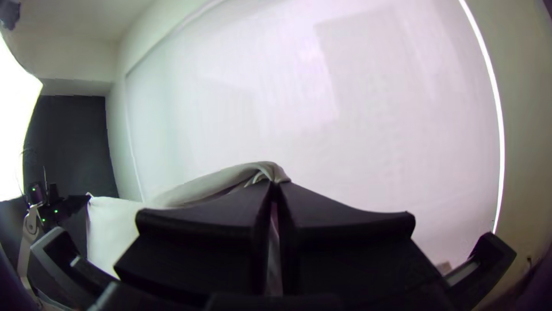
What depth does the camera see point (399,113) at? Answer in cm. 49.7 cm.
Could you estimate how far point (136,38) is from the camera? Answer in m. 1.037 m.
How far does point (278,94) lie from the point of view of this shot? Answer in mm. 645 mm.
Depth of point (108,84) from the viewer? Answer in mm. 1256 mm.
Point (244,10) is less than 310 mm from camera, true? No.
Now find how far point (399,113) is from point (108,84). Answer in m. 2.022 m.
